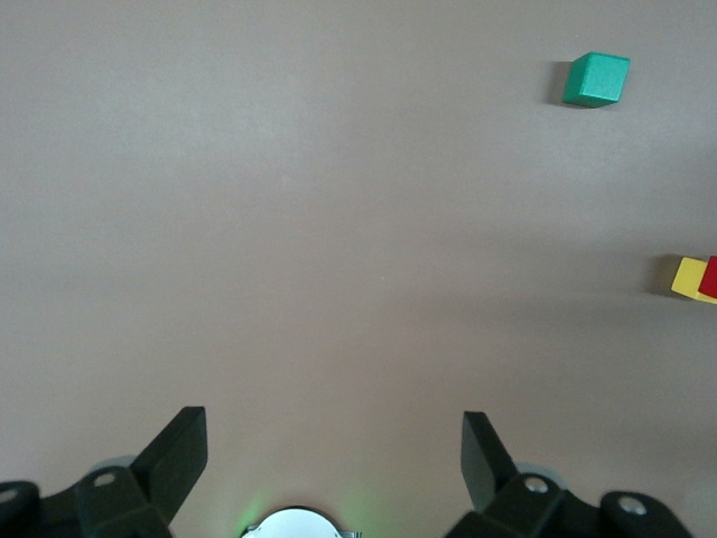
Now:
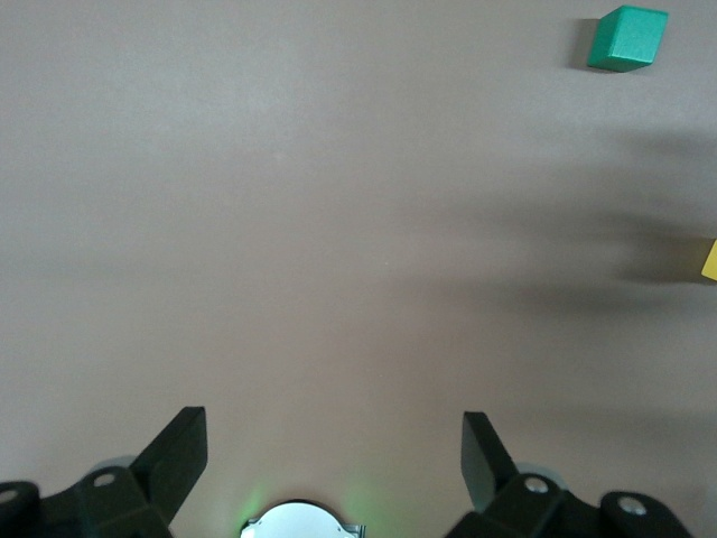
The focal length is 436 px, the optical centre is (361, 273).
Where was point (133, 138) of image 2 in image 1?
[151, 161]
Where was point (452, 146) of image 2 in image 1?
[442, 171]
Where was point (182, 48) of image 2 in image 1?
[199, 82]
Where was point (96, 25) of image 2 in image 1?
[123, 61]
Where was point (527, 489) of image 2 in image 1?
on the gripper
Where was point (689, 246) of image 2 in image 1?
[660, 263]
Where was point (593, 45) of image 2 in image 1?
[566, 84]
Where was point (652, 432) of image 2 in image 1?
[633, 439]
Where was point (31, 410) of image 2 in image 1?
[42, 418]
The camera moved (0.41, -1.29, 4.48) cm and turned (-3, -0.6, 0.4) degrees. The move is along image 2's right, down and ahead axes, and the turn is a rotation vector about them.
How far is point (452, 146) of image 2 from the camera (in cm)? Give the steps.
Same point in image 1: (442, 171)
Lens distortion: small
Without the rotation = (442, 171) rotated by (3, 0.6, -0.4) degrees = (447, 146)
Disparity in x = 447 - 452 = -5 px, too small to triangulate
Depth: about 53.0 cm
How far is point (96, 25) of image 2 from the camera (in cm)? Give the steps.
Same point in image 1: (123, 61)
Lens distortion: small
Without the rotation = (123, 61) rotated by (3, 0.6, -0.4) degrees = (121, 35)
Disparity in x = 121 - 96 = 25 px
Pixels from centre = 121 - 361 = -240 px
Depth = (focal length * move right - pixels from centre * move ahead) / disparity = (436 * 0.41 - (-240) * 4.48) / 25 = (178.76 - (-1075.2)) / 25 = 1253.96 / 25 = 50.2 cm
